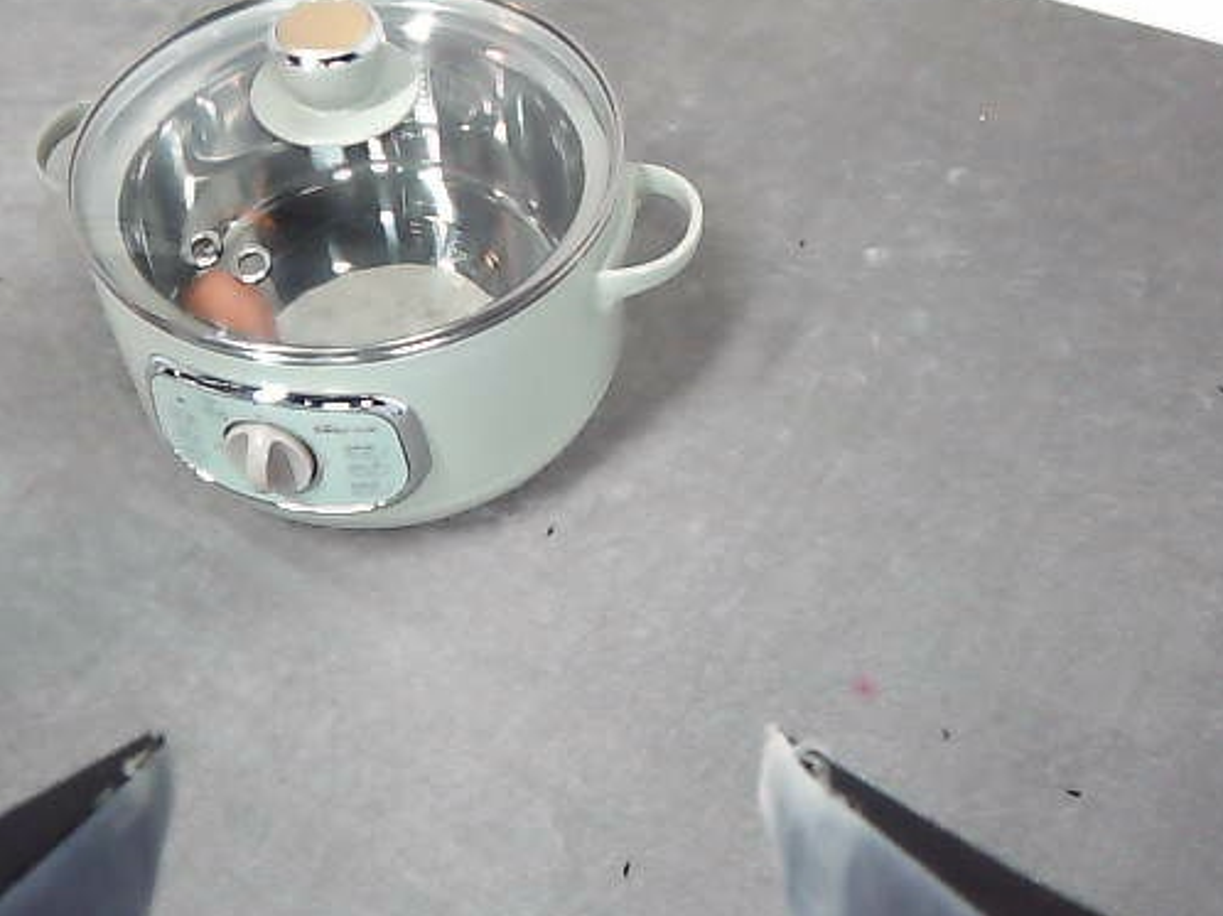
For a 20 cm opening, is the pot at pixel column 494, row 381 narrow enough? No
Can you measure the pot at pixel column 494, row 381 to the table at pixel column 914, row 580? 21.6 cm
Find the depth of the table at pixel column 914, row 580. 50.5 cm
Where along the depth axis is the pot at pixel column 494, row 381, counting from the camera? 44.9 cm
